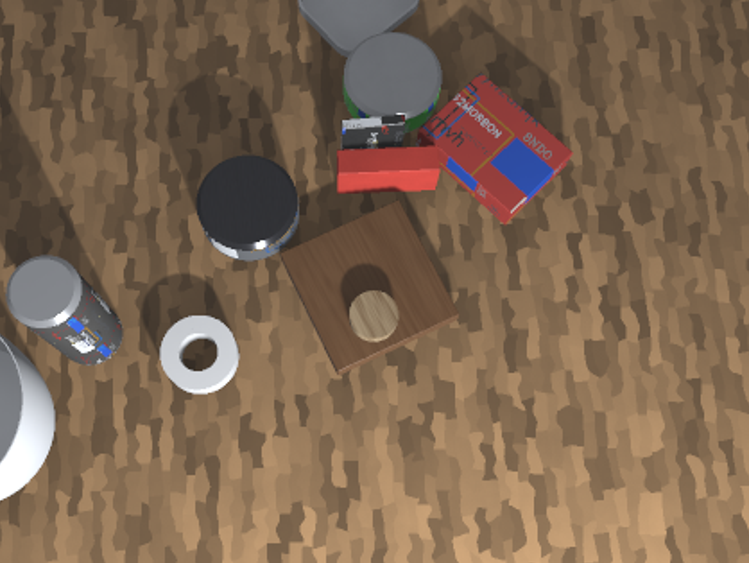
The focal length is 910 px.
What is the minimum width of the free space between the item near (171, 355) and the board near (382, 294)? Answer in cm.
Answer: ~6.4 centimeters
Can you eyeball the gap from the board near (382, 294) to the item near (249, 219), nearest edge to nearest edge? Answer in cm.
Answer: ~0.6 centimeters
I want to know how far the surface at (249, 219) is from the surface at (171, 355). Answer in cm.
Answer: ~12.9 centimeters
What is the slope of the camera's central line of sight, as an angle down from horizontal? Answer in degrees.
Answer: ~73 degrees
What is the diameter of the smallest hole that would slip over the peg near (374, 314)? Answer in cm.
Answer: ~4.0 centimeters
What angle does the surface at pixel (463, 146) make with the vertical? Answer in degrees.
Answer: ~90 degrees
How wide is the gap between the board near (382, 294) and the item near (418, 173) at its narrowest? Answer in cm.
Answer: ~1.5 centimeters
